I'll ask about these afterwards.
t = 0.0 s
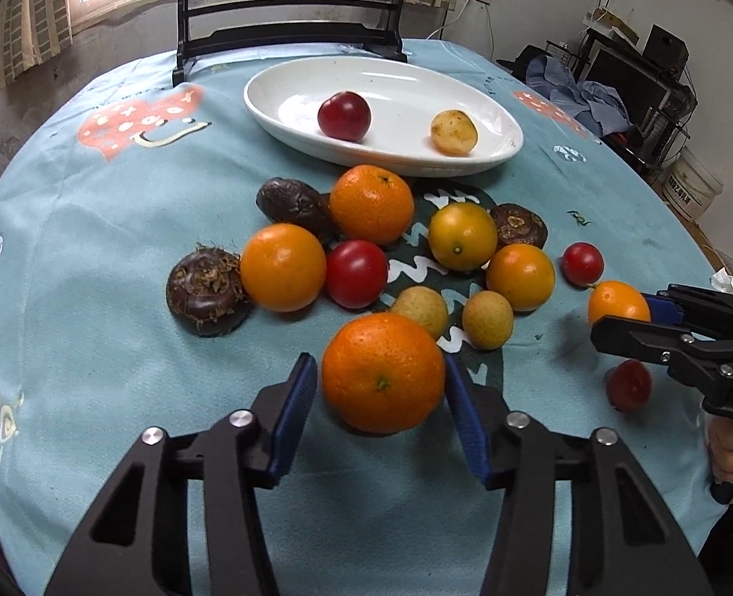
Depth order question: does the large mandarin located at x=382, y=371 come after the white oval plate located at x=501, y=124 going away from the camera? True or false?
False.
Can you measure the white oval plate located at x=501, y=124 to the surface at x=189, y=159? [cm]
28.5 cm.
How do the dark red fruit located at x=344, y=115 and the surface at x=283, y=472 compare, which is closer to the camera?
The surface at x=283, y=472.
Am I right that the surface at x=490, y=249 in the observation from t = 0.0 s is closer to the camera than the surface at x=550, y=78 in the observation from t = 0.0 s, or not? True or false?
True.
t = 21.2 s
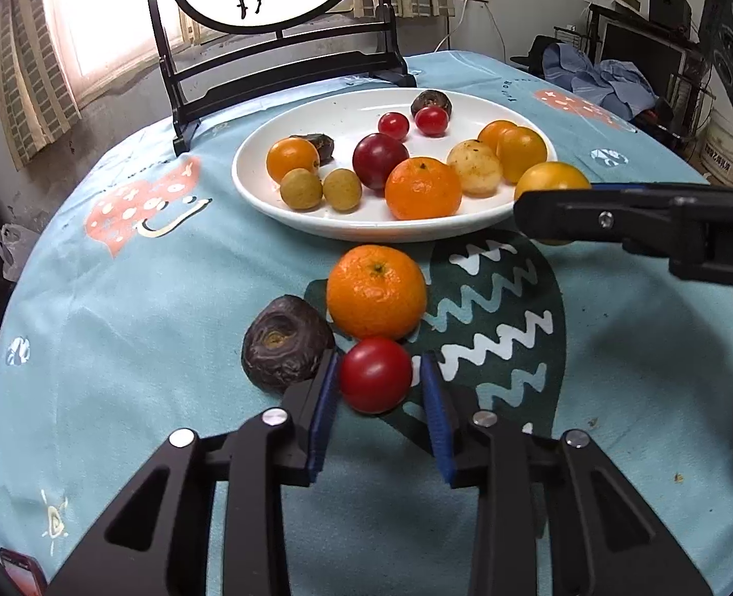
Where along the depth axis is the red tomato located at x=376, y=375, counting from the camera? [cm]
11.1 cm.
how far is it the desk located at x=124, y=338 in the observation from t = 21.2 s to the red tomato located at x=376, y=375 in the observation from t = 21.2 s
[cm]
16.4 cm.
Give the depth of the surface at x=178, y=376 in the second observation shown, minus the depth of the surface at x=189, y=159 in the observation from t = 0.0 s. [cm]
-5.2 cm.
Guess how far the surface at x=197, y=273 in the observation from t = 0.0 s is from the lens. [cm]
12.4 cm.
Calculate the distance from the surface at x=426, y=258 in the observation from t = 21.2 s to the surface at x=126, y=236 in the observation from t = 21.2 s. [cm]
25.8 cm.
